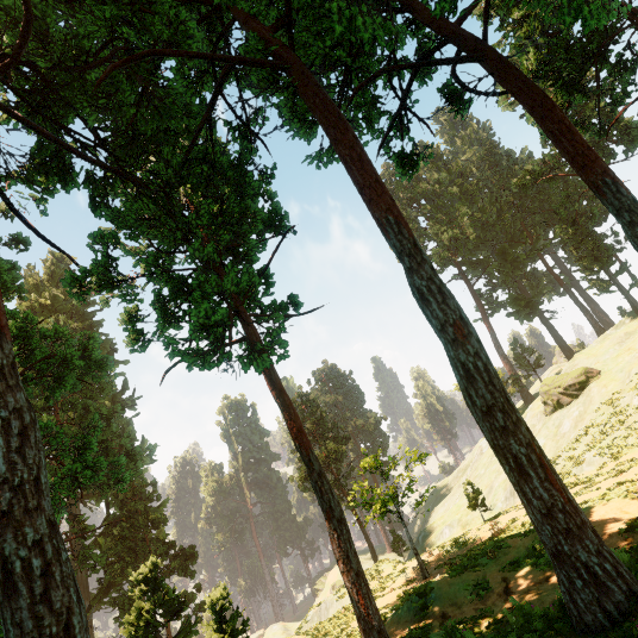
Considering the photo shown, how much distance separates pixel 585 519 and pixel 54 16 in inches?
602

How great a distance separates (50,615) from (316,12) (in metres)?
12.8

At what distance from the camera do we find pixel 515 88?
834 centimetres

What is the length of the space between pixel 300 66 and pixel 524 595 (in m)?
14.7

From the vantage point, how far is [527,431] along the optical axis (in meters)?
6.36

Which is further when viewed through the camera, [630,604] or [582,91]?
[582,91]

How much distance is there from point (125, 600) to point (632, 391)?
48.6 m

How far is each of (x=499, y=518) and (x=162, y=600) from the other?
943 inches

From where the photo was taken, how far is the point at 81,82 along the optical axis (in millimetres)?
11788

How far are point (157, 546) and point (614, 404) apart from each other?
4440 cm

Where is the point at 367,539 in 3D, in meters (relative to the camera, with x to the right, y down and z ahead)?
(5.61, 25.28, 41.91)

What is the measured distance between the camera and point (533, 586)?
31.7 ft

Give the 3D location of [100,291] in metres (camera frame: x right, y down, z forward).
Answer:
(-7.36, -0.90, 13.44)

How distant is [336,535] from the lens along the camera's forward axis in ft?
34.7

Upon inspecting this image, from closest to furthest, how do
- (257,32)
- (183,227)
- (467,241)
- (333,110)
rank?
1. (333,110)
2. (257,32)
3. (183,227)
4. (467,241)

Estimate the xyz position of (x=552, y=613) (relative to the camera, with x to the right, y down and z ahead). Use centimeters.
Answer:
(416, 523, 626)

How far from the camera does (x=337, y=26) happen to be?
293 inches

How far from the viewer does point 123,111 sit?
11998 mm

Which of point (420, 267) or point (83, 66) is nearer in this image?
point (420, 267)

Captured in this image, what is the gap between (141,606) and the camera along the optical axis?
21.8 m

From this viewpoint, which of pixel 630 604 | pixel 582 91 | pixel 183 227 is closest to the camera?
pixel 630 604

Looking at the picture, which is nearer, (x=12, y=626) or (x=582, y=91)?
(x=12, y=626)

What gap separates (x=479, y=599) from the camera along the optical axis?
10.5 metres
